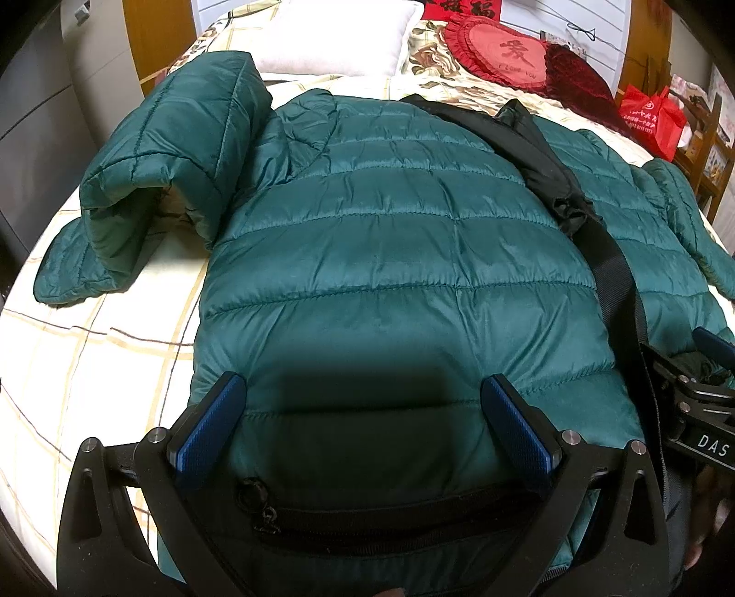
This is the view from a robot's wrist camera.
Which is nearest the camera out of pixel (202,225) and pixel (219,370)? pixel (219,370)
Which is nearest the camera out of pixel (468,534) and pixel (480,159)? pixel (468,534)
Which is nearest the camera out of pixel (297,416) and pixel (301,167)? pixel (297,416)
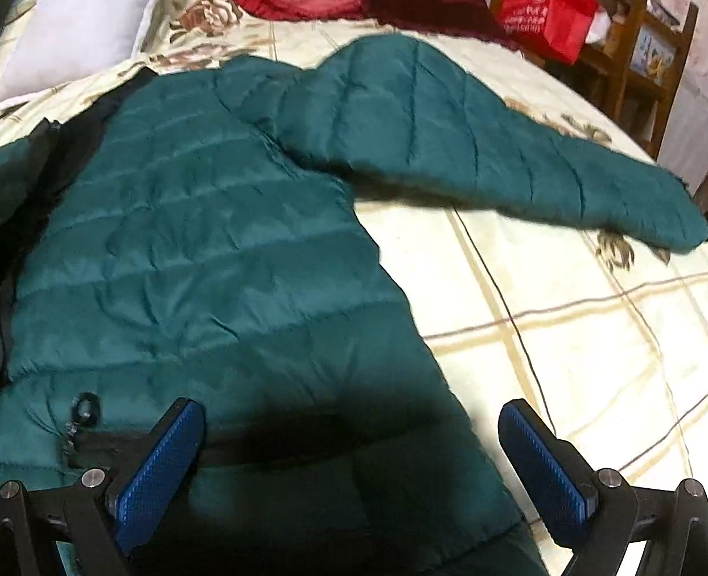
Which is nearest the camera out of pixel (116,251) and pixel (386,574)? pixel (386,574)
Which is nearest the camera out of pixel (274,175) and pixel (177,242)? pixel (177,242)
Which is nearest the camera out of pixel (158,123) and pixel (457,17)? pixel (158,123)
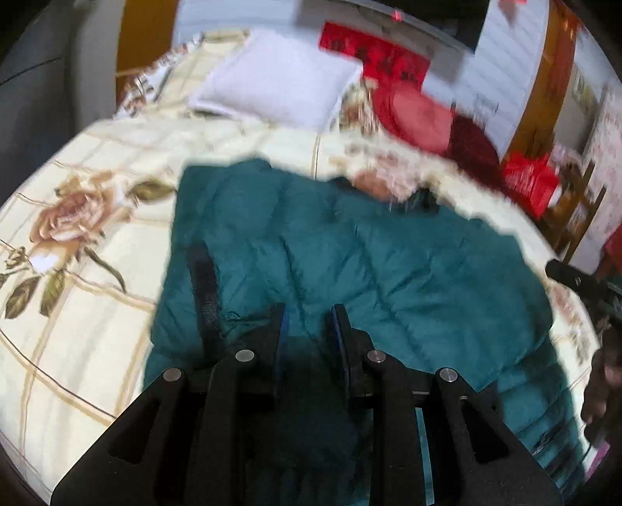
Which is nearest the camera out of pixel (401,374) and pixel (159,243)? pixel (401,374)
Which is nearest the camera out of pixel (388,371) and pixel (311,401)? pixel (388,371)
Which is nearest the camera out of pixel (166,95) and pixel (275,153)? pixel (275,153)
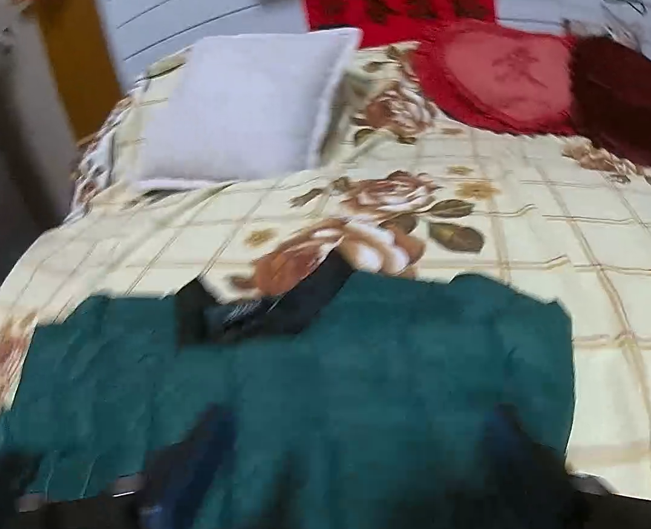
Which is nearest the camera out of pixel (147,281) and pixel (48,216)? pixel (147,281)
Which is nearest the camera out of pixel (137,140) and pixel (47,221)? pixel (137,140)
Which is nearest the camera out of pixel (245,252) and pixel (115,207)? pixel (245,252)
